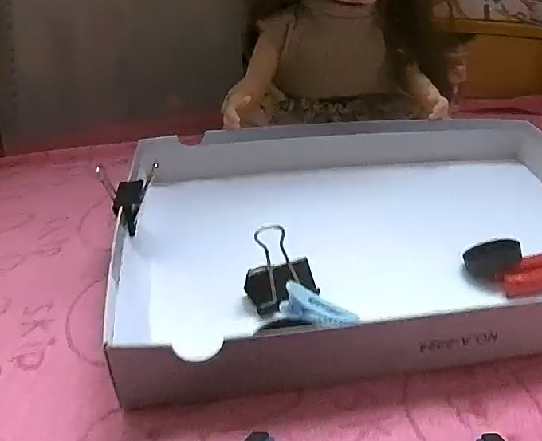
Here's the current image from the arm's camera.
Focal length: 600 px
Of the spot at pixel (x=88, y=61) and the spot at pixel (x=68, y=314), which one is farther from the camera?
The spot at pixel (x=88, y=61) lies farther out.
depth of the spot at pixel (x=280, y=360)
About 9.2 inches from the camera.
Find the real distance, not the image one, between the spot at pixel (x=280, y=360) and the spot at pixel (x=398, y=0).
roughly 13.6 inches
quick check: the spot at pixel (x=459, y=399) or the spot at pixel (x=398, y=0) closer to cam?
That's the spot at pixel (x=459, y=399).
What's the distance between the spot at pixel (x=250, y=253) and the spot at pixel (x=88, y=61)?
Best guess: 11.1 inches.
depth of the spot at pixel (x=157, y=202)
Around 15.6 inches.
